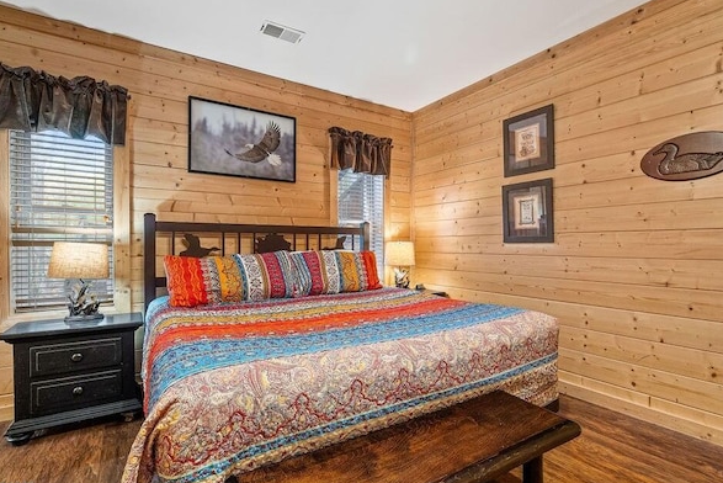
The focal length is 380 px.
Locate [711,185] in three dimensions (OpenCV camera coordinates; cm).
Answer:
(204, -33, 216)

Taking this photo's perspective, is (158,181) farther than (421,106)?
No

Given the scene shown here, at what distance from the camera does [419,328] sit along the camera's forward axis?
182 cm

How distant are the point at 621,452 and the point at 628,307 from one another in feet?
3.12

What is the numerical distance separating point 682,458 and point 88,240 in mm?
3998

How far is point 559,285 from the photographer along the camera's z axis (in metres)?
2.93

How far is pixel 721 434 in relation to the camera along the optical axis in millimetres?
2090

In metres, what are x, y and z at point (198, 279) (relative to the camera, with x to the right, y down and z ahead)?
(-1.08, 0.25, 2.53)

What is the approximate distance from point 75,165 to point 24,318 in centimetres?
110

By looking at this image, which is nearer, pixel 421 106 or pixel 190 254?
pixel 190 254

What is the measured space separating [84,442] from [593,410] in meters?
3.26

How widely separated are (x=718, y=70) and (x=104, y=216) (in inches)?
162

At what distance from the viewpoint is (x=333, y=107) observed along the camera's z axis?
3.89 m

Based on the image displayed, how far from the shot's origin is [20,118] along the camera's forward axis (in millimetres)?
2514

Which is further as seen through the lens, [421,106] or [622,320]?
[421,106]

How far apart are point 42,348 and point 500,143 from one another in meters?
3.70

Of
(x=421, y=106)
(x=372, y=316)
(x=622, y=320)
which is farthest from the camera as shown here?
(x=421, y=106)

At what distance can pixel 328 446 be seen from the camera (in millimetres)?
1298

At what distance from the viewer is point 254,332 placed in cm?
175

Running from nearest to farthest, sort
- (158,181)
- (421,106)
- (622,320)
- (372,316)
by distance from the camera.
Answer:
(372,316)
(622,320)
(158,181)
(421,106)

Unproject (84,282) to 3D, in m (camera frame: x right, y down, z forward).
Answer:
(-1.98, 0.30, 2.73)

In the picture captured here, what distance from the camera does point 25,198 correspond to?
2.62 metres

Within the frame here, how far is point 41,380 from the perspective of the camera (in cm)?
227
